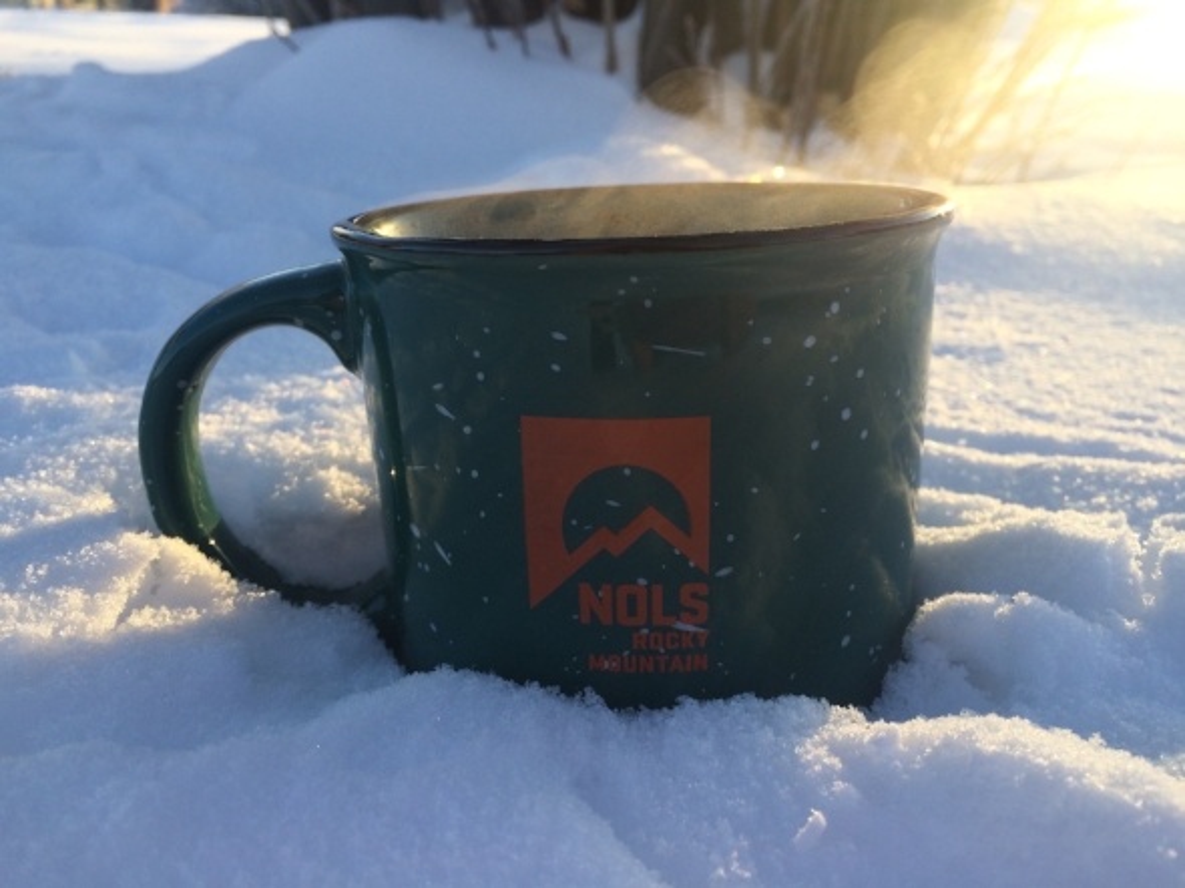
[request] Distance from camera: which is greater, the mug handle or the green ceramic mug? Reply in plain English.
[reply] Out of the mug handle and the green ceramic mug, the one further from the camera is the mug handle.
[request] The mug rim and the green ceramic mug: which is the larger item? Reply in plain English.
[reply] The larger object between the mug rim and the green ceramic mug turns out to be the green ceramic mug.
